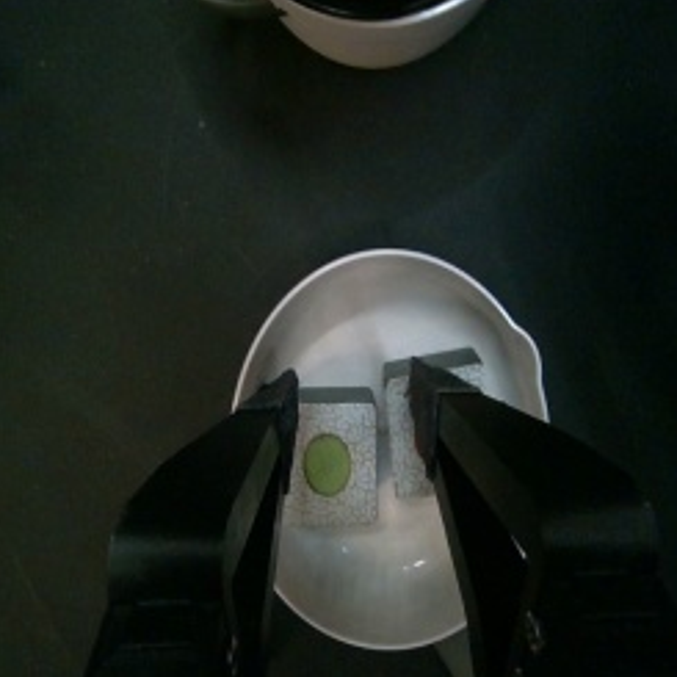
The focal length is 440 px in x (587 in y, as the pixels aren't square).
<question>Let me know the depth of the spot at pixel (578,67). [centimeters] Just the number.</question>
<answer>17.2</answer>
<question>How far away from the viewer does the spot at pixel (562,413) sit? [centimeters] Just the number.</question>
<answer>18.1</answer>
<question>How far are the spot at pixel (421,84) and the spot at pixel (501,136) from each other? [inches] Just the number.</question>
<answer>1.4</answer>
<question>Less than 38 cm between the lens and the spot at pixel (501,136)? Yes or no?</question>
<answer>Yes</answer>
